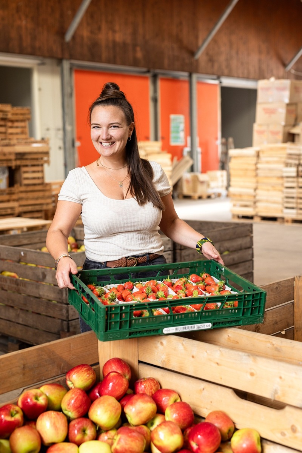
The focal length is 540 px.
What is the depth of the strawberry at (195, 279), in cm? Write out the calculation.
Endpoints: (189, 276), (202, 280)
Actual size ~ 5.5 cm
Apparent size = sqrt((202 - 189)**2 + (280 - 276)**2) = 14 px
Depth = focal length * actual size / apparent size = 540 * 5.5 / 14 = 212.1 cm
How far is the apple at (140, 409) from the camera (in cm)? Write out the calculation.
Endpoints: (123, 409), (157, 409)
Actual size ~ 10.2 cm
Apparent size = 157 - 123 = 34 px
Depth = focal length * actual size / apparent size = 540 * 10.2 / 34 = 162.0 cm
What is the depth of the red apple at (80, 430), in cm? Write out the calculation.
Endpoints: (78, 418), (78, 446)
Actual size ~ 8.4 cm
Apparent size = 446 - 418 = 28 px
Depth = focal length * actual size / apparent size = 540 * 8.4 / 28 = 162.0 cm
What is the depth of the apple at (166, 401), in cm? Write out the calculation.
Endpoints: (157, 410), (178, 394)
Actual size ~ 8.6 cm
Apparent size = sqrt((178 - 157)**2 + (410 - 394)**2) = 26 px
Depth = focal length * actual size / apparent size = 540 * 8.6 / 26 = 178.6 cm
